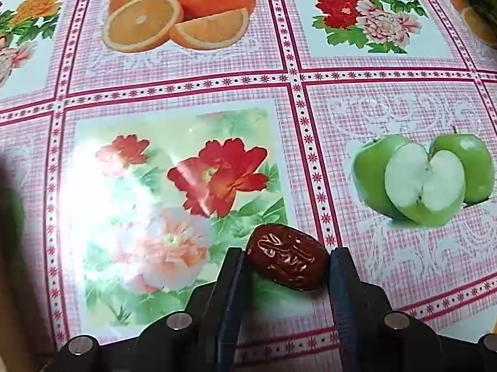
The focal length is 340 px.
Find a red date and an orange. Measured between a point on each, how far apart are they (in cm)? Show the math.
Red date: at (281, 252), depth ≈ 11.6 cm
Orange: at (142, 25), depth ≈ 16.4 cm
Gap in the image plane ≈ 13.7 cm
Depth gap = 16.4 − 11.6 = 4.8 cm
Total distance = √(gap in the image plane² + depth gap²) = √(13.7² + 4.8²) = 14.5 cm
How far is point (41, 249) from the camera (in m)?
0.12
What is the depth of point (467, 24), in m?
0.21
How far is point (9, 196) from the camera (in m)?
0.12
